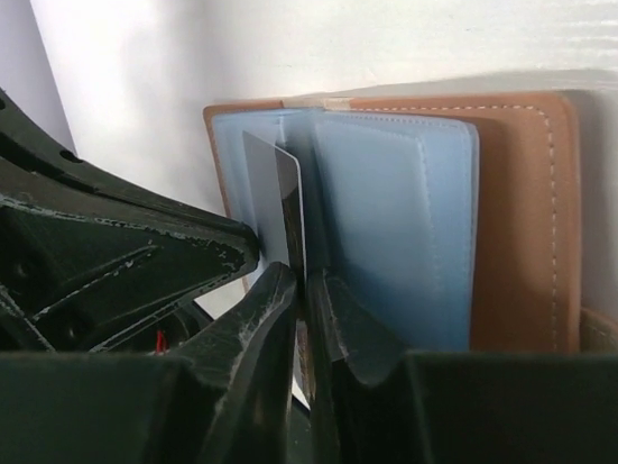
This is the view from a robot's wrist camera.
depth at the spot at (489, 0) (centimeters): 9.2
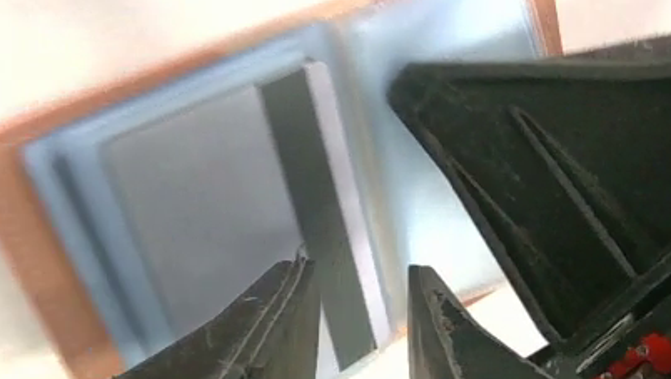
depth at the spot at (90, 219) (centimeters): 16.5
